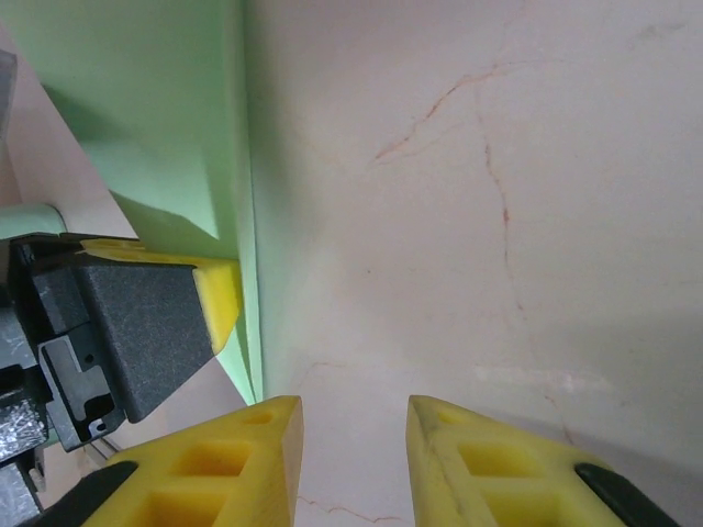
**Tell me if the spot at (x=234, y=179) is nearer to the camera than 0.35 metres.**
Yes

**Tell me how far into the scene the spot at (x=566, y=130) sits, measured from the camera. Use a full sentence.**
The spot at (x=566, y=130) lies at roughly 0.093 metres from the camera.

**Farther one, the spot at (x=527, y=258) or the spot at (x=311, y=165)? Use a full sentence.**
When the spot at (x=527, y=258) and the spot at (x=311, y=165) are compared by camera distance, the farther is the spot at (x=311, y=165).

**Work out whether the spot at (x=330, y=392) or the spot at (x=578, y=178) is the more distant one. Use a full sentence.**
Of the spot at (x=330, y=392) and the spot at (x=578, y=178), the more distant from the viewpoint is the spot at (x=330, y=392).

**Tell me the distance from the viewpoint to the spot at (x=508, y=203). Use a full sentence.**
Seen from the camera, the spot at (x=508, y=203) lies at a depth of 0.106 metres.

